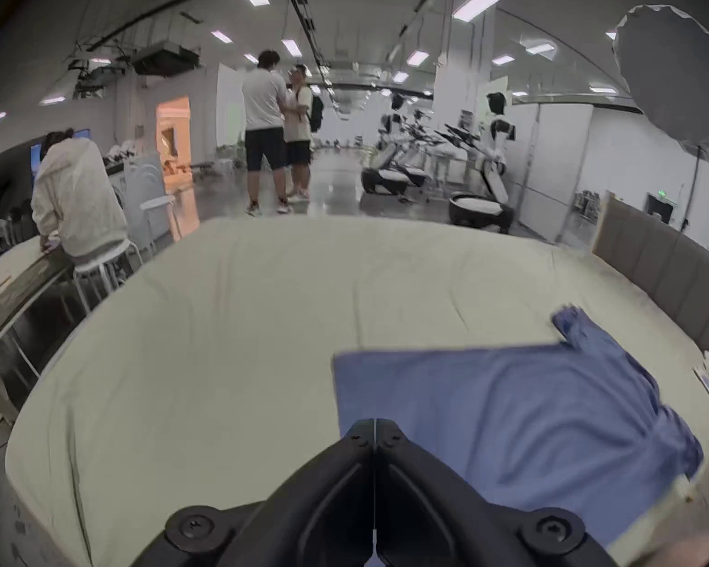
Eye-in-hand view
The surface at [448, 257] sits 0.750 m from the camera.
In this image, the depth of the surface at [376, 304] is roughly 0.512 m.
From the lens, the surface at [265, 309] is about 0.482 m away.
By my estimate, the surface at [537, 187] is 2.711 m from the camera.
Between the surface at [203, 427] and the surface at [278, 238], the greater distance from the camera belongs to the surface at [278, 238].
